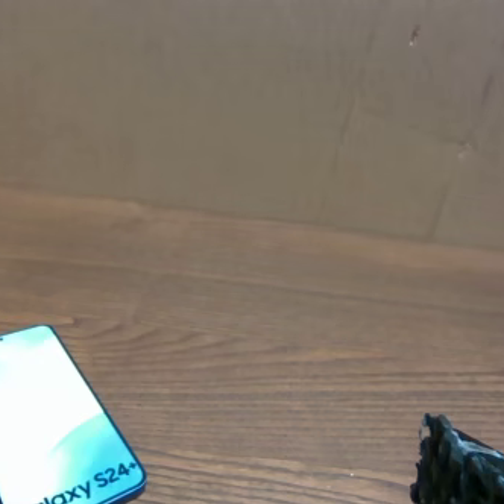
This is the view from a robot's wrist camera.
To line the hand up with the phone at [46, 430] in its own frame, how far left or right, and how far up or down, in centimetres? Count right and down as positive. [-8.5, 13.8]
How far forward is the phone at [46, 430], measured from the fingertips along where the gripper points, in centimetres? 14.9
